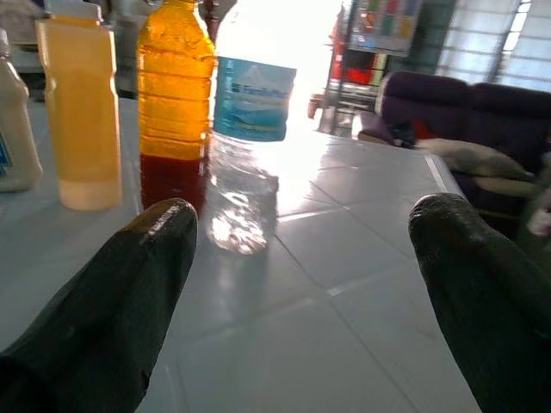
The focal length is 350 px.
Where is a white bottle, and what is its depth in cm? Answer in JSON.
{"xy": [250, 101], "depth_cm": 24.7}
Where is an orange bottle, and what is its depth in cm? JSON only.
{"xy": [175, 53], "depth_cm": 26.9}
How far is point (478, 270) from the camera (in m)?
0.070
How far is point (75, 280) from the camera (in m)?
0.063
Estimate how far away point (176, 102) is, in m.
0.283
